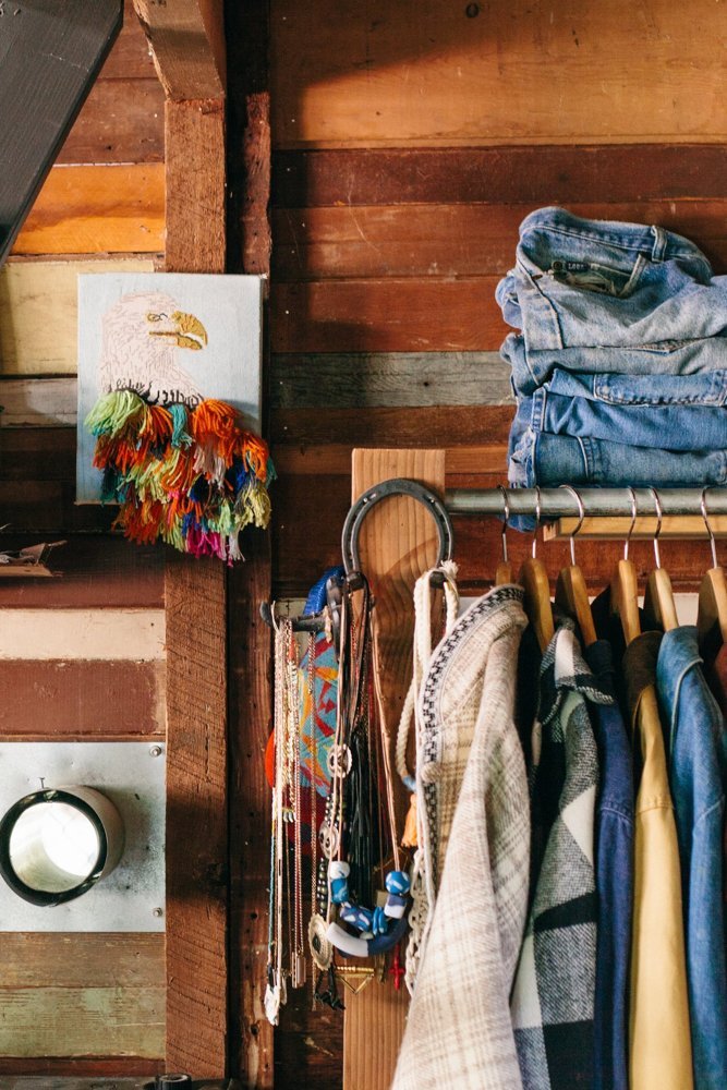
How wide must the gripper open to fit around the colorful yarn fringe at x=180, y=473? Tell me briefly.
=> About 0.26 m, judging by the image.
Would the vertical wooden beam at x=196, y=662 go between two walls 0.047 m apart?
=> no
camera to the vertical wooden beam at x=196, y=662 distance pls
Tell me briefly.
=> Depth: 1.79 m.
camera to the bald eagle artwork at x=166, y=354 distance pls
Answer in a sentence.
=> I'd estimate 1.76 m.
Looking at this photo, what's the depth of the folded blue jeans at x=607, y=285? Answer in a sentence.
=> It's about 1.71 m away.
